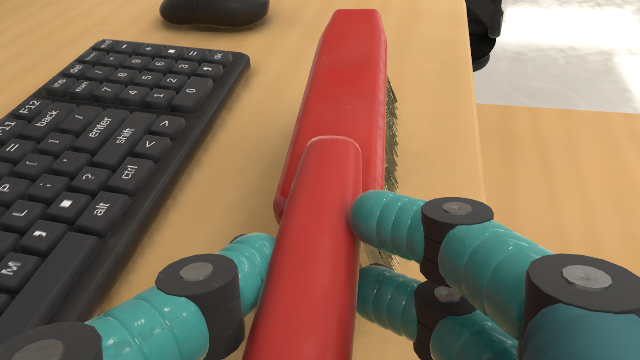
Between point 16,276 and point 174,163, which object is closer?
point 16,276

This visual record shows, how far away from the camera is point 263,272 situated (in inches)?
4.41

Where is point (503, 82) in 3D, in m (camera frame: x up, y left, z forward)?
(0.381, -0.717, 1.755)

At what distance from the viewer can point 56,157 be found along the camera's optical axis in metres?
0.266

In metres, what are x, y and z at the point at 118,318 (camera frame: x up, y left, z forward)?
(-0.027, 0.039, 0.087)

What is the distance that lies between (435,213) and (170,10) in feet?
1.323

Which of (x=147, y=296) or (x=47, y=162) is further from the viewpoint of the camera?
(x=47, y=162)

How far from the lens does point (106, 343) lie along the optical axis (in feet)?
0.266

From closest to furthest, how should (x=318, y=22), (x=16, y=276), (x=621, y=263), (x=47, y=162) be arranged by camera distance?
(x=16, y=276) → (x=47, y=162) → (x=621, y=263) → (x=318, y=22)

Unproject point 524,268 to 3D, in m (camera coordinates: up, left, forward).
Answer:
(-0.016, -0.036, 0.079)

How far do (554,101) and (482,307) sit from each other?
5.866 feet

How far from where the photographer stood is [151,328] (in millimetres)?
87

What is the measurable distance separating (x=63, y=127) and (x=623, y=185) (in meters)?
0.444

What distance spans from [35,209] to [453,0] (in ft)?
1.364

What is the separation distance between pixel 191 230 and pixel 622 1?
2.751m

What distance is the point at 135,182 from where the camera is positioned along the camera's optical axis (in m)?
0.244

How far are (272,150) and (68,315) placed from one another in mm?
147

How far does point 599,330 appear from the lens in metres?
0.060

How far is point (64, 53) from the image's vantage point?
41.1 cm

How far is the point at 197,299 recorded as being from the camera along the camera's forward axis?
0.310 ft

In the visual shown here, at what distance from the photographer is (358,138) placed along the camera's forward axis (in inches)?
6.28

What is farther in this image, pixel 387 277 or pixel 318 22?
pixel 318 22

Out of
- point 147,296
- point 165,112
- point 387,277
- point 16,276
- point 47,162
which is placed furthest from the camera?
point 165,112
